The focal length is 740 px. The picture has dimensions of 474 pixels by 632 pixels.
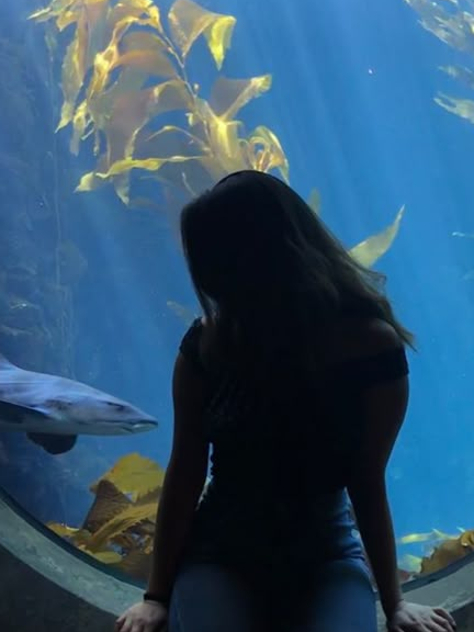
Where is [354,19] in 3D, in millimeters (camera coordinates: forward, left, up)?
(20295, -3337, 8399)

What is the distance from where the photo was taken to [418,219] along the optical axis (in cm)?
2444

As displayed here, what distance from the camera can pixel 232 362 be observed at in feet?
4.68

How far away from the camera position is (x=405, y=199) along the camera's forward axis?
24293 millimetres

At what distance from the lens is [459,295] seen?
934 inches

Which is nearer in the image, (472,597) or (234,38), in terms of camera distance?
(472,597)

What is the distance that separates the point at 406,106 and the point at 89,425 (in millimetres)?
20611

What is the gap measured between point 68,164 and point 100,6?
4181mm

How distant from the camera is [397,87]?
868 inches

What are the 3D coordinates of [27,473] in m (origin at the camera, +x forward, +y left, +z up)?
(7.06, 1.95, -1.46)

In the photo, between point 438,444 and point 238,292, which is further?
point 438,444

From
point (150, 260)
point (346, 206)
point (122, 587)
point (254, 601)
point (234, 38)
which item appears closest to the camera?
point (254, 601)

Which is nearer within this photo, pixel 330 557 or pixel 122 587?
pixel 330 557

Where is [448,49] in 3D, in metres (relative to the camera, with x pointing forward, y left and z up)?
(19.71, -5.81, 7.31)

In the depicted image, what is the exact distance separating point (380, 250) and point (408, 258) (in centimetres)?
1885

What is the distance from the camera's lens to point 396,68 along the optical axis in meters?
21.4

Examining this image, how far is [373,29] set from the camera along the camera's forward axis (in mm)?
20483

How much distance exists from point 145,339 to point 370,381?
15689 mm

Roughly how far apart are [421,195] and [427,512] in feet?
33.0

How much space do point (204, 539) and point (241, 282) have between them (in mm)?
492

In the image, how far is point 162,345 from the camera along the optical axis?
17676 millimetres

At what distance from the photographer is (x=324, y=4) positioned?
19.6 m

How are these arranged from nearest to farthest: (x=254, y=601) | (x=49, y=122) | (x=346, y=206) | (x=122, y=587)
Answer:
(x=254, y=601) → (x=122, y=587) → (x=49, y=122) → (x=346, y=206)
